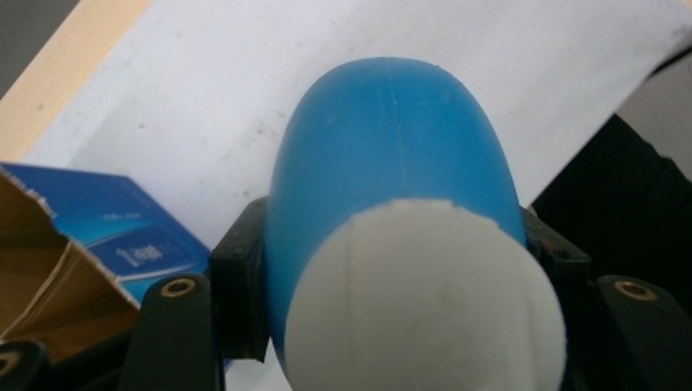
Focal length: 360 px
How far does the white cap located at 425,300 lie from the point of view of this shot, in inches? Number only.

2.1

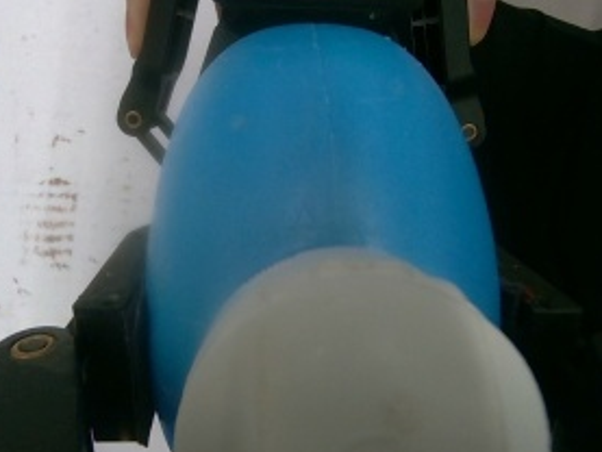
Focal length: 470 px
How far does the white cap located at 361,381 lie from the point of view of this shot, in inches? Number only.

2.2

